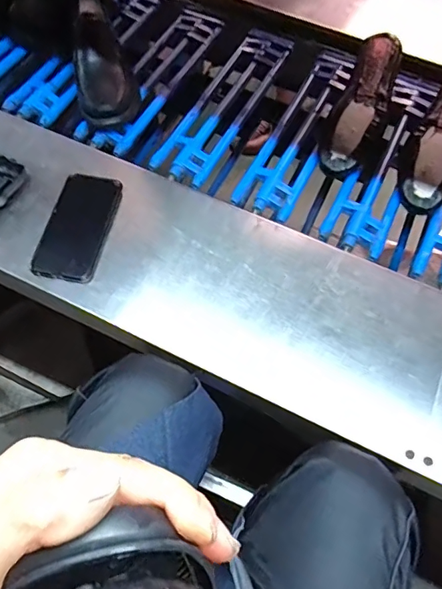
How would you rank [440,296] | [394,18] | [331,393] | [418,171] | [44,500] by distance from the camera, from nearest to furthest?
[44,500]
[331,393]
[440,296]
[418,171]
[394,18]

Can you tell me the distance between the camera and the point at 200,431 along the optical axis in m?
0.54

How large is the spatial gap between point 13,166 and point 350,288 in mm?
489

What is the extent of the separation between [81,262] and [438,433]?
469 millimetres

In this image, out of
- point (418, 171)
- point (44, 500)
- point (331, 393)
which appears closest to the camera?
point (44, 500)

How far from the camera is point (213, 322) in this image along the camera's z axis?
1.902 feet

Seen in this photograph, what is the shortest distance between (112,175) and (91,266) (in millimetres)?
154

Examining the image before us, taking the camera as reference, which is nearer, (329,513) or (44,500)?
(44,500)

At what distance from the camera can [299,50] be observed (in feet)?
2.96

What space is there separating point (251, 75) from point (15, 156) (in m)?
0.45

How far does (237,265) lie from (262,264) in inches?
1.28

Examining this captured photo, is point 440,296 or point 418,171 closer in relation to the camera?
point 440,296

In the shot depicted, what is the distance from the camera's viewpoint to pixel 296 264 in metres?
0.62

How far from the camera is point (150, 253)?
0.62m

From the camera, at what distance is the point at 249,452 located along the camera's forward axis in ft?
2.71

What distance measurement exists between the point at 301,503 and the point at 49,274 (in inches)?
15.52

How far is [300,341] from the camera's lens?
0.57 meters

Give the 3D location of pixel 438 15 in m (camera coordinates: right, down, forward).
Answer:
(0.432, -0.555, 0.939)

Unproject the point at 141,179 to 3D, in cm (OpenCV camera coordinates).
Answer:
(-11.3, -16.3, 67.1)

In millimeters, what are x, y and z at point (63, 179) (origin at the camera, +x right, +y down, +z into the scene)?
(-225, -164, 673)

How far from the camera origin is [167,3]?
3.178ft

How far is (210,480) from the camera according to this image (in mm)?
906

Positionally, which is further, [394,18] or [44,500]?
[394,18]
